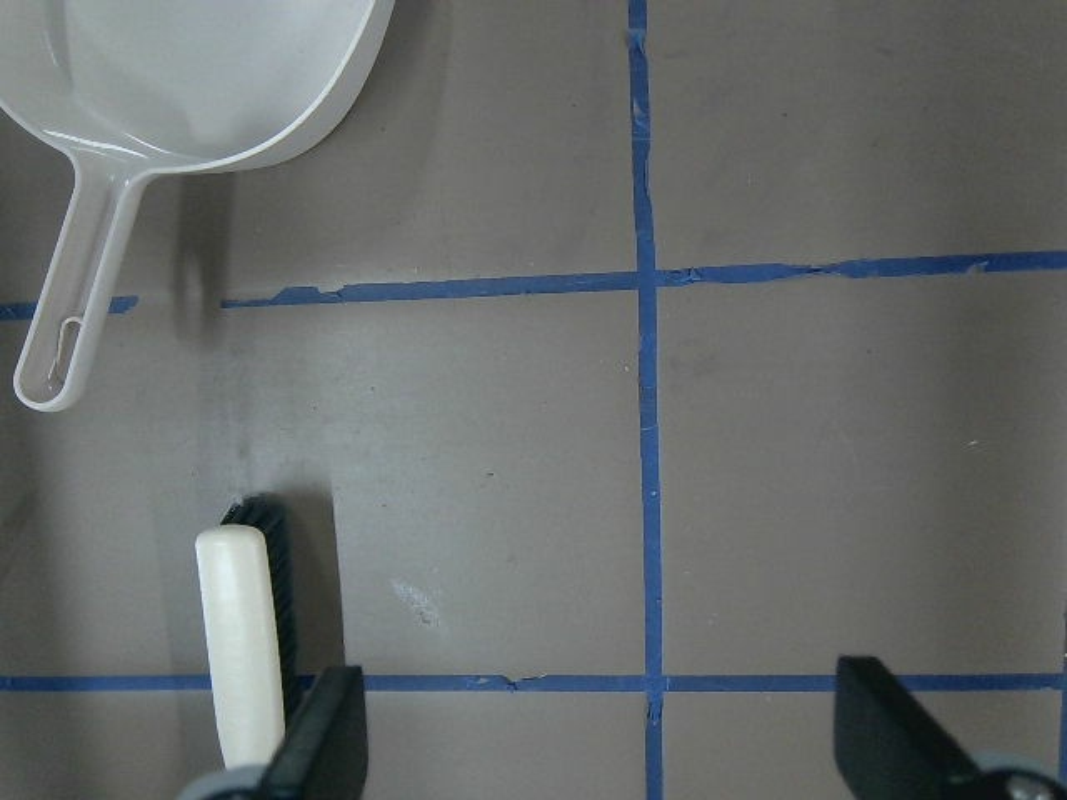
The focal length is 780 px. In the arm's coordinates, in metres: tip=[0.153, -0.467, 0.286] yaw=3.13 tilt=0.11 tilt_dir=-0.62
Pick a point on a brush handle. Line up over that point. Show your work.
Brush handle: pixel (230, 550)
Where the gripper would land: (603, 472)
Error right in the image ≈ -0.203 m
Error up in the image ≈ -0.032 m
Image right, in the arm's axes = (cos(yaw), sin(yaw)) = (cos(3.13), sin(3.13)) = (-1.000, 0.012)
Image up, in the arm's axes = (-sin(yaw), cos(yaw)) = (-0.012, -1.000)
Move = error right × image right + error up × image up = -0.203 × (-1.000, 0.012) + (-0.032) × (-0.012, -1.000) = (0.203, 0.030) m
Goal = tip + move = (0.153, -0.467) + (0.203, 0.030) = (0.356, -0.437) m
Length of the move = √(0.203² + 0.030²) = 0.205 m
Lined up to begin with (within 0.02 m)? 0.205 ≥ 0.02, so no
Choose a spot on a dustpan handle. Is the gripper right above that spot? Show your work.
Dustpan handle: pixel (75, 295)
Where the gripper would land: (603, 472)
Error right in the image ≈ -0.264 m
Error up in the image ≈ 0.106 m
Image right, in the arm's axes = (cos(yaw), sin(yaw)) = (cos(3.13), sin(3.13)) = (-1.000, 0.012)
Image up, in the arm's axes = (-sin(yaw), cos(yaw)) = (-0.012, -1.000)
Move = error right × image right + error up × image up = -0.264 × (-1.000, 0.012) + 0.106 × (-0.012, -1.000) = (0.263, -0.109) m
Goal = tip + move = (0.153, -0.467) + (0.263, -0.109) = (0.416, -0.576) m
Length of the move = √(0.263² + (-0.109)²) = 0.285 m
Lined up (within 0.02 m)? 0.285 ≥ 0.02, so no
